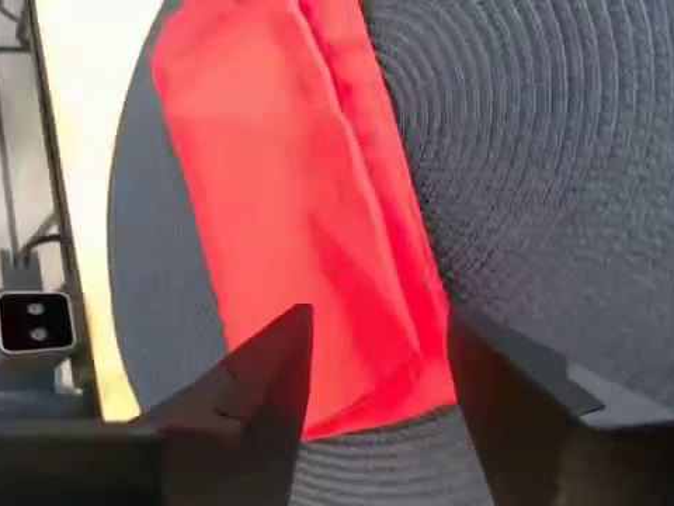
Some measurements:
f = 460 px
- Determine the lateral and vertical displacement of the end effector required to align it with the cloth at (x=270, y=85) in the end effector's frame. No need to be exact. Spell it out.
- left two inches, then up two inches
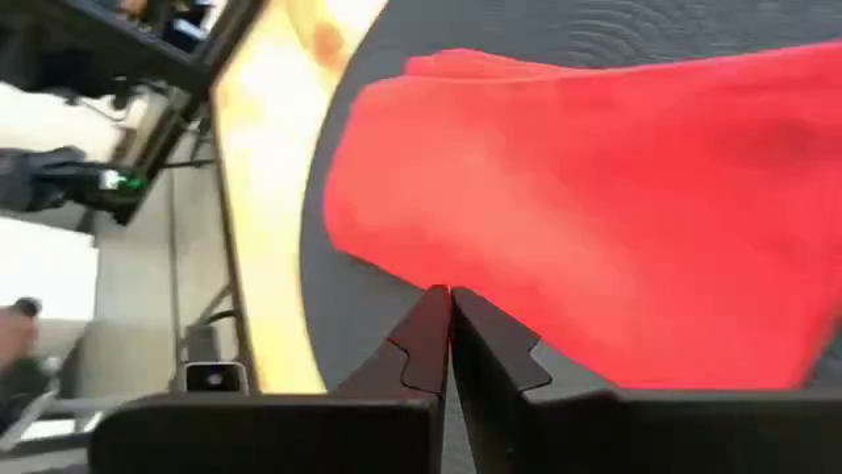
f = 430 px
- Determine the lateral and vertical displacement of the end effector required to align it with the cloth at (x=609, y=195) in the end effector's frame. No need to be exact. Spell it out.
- right three inches, then up zero inches
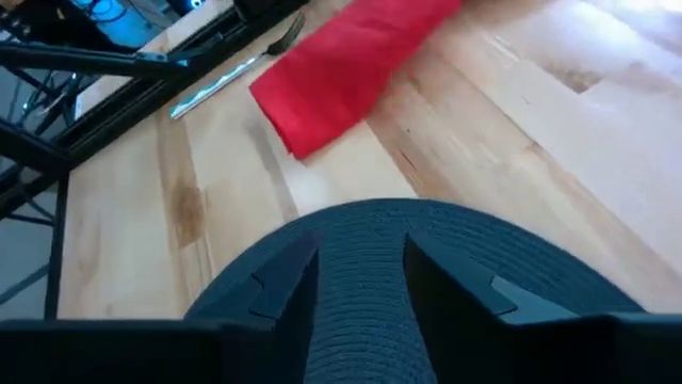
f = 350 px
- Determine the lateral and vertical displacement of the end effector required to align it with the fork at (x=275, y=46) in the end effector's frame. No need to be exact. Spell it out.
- left four inches, then up three inches
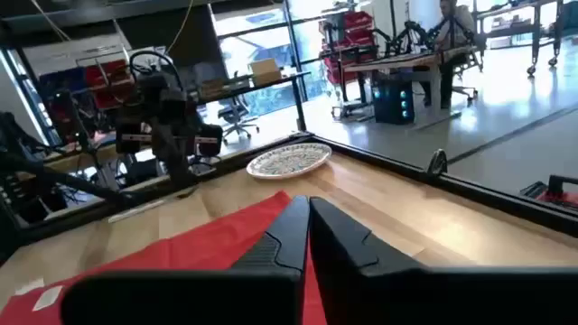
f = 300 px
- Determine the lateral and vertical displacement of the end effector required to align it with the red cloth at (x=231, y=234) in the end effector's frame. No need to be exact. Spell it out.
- left four inches, then down eight inches
